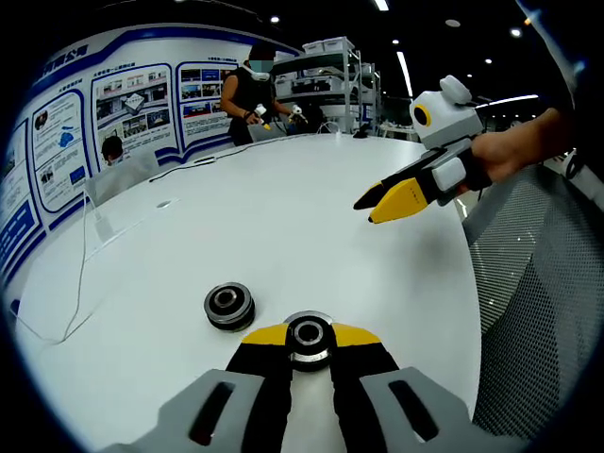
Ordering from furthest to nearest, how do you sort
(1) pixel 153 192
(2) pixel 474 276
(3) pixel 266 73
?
(3) pixel 266 73 → (1) pixel 153 192 → (2) pixel 474 276

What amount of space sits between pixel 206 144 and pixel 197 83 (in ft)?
2.70

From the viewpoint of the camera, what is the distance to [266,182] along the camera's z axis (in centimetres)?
45.4

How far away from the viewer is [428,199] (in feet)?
0.49

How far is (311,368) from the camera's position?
111 millimetres

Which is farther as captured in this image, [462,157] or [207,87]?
[207,87]

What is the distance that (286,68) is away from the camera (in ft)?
7.03

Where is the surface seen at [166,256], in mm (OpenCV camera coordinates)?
(-197, 35, 227)

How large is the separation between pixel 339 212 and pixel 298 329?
0.21 meters

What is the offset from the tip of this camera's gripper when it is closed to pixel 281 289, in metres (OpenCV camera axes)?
(-0.028, -0.004, 0.066)

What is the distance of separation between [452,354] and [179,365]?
21.4 centimetres

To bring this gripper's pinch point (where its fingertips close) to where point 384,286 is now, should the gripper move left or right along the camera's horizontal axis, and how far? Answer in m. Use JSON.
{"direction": "right", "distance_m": 0.070}

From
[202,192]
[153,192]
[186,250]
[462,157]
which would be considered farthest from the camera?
[153,192]

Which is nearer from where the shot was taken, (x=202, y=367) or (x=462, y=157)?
(x=202, y=367)

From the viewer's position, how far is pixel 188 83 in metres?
1.49

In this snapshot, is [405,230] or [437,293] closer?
[437,293]

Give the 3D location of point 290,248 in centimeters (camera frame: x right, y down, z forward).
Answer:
(-2.0, 2.0, 23.4)

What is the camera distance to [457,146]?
142mm

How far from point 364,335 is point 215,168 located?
29.45 inches

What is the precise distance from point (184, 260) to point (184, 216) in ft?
0.50

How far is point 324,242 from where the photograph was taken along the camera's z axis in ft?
0.80

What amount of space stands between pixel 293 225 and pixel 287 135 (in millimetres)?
1658

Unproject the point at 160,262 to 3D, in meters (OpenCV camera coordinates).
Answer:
(-0.198, 0.043, 0.215)

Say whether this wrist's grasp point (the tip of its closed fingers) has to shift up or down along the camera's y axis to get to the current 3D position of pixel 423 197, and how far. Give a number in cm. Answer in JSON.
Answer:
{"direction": "up", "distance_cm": 8.8}

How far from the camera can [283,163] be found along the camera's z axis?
616mm

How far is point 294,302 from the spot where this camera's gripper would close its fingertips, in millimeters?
54

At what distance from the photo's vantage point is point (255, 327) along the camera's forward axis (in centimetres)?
14.6
